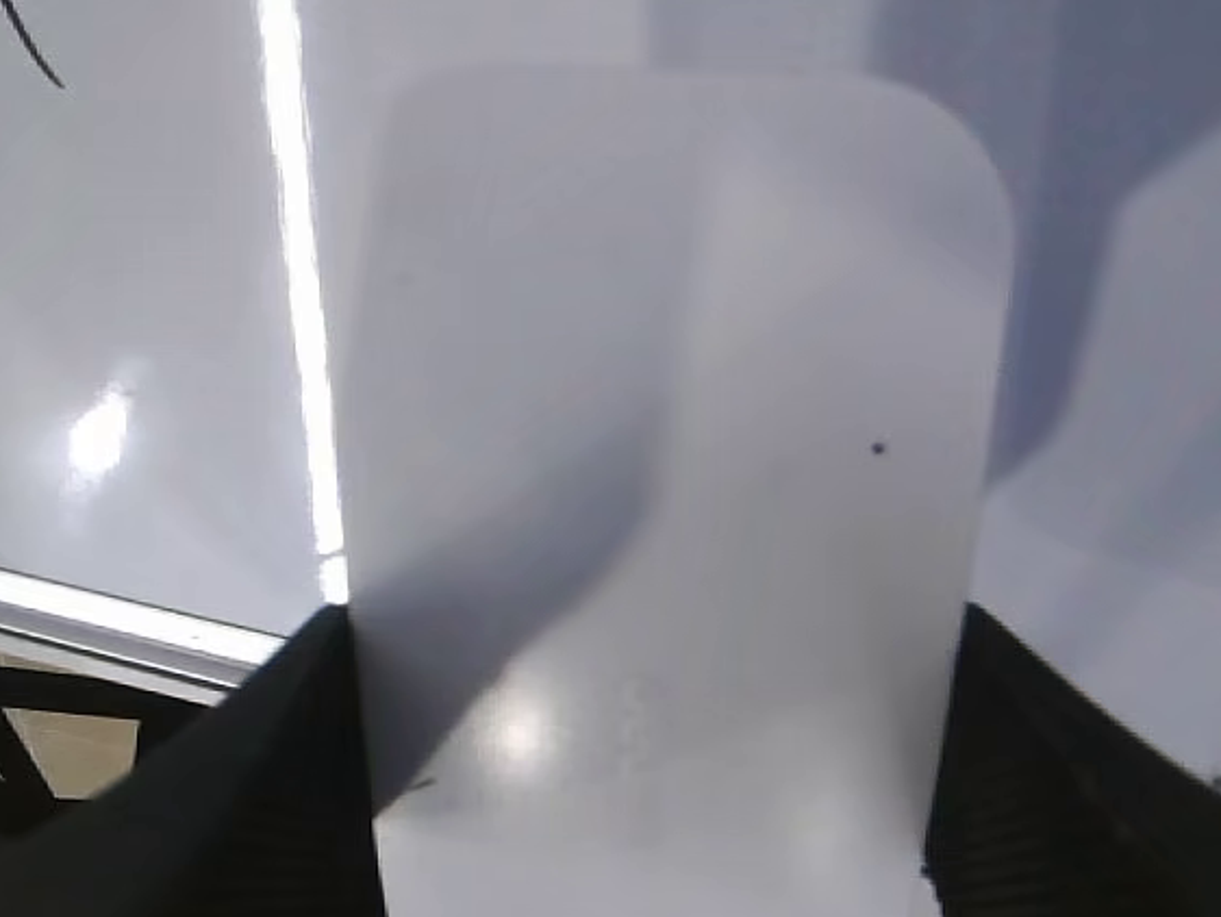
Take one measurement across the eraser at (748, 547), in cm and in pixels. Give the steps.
Actual span ~ 6.2 cm
Edge pixels: (346, 527), (969, 558)
Span in pixels = sqrt((969 - 346)**2 + (558 - 527)**2) = 624 px
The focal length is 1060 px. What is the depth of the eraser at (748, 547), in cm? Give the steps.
Depth = focal length * actual span / span in pixels = 1060 * 6.2 / 624 = 10.5 cm
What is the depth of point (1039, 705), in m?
0.09
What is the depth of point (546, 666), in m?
0.11
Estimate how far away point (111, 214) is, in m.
0.22
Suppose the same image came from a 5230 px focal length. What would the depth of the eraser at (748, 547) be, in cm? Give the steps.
Depth = focal length * actual span / span in pixels = 5230 * 6.2 / 624 = 52.0 cm
